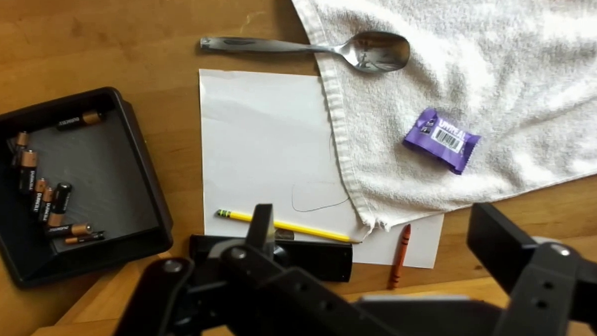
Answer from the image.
### Going by depth from the camera, is the point at (492, 247) the nearer one relative to the wrapper at (443, 140)? Format: JSON
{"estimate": true}

### Say the depth of the point at (366, 131). Give it in metres. No need to be exact. Format: JSON
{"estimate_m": 0.39}

### Let me know the depth of the towel at (488, 74). Give it in metres. No need to be exact. Format: JSON
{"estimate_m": 0.36}

### How far apart are the desk at (133, 49) and the wrapper at (443, 140) in real space, point to point? Give it in metres. No need to be exact. Format: JSON
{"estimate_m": 0.33}

